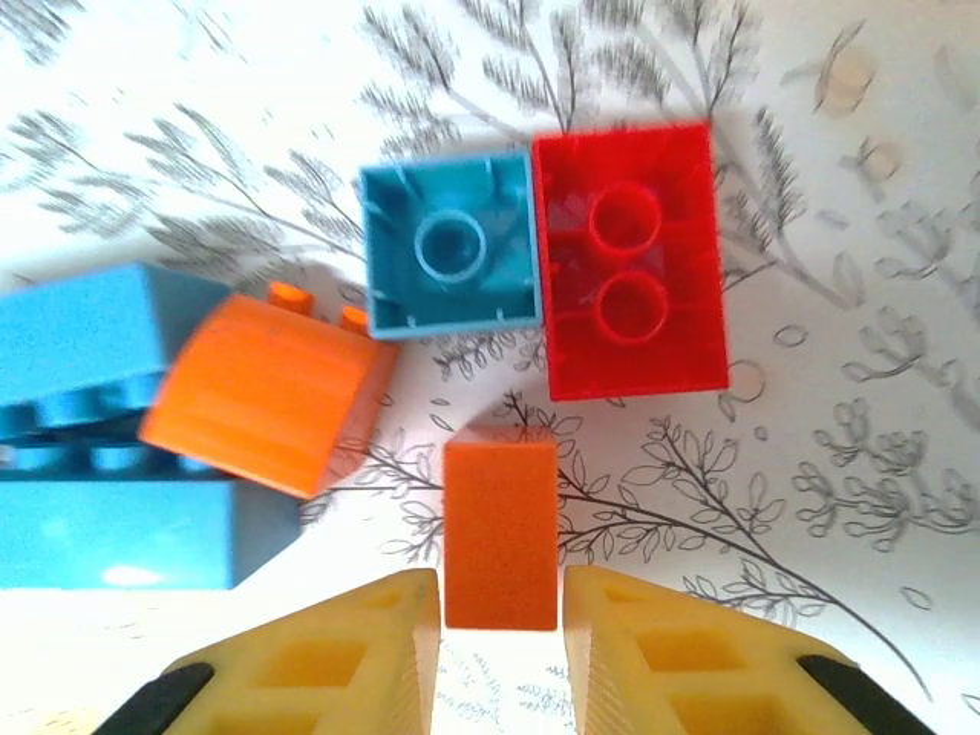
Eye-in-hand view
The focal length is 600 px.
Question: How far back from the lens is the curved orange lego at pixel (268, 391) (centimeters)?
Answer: It's about 10.3 cm away.

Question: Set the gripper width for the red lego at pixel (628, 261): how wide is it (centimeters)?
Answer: My estimate is 3.2 cm.

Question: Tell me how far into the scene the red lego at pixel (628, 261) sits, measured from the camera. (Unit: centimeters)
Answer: It's roughly 10.8 cm from the lens.

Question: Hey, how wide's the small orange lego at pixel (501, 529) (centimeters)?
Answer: Around 1.8 cm, I'd say.

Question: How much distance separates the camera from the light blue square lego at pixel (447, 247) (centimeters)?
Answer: Looks like 11.2 cm.

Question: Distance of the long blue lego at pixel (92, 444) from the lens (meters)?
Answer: The depth is 0.109 m.

